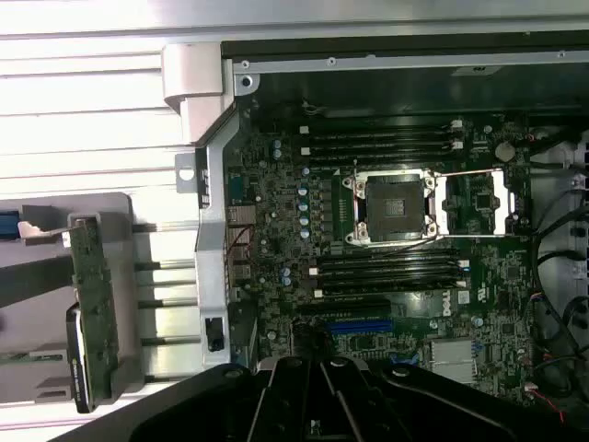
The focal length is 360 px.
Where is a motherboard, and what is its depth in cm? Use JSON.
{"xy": [379, 232], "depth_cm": 36.0}
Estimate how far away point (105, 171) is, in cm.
37.0
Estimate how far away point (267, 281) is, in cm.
36.0
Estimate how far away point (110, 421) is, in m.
0.077
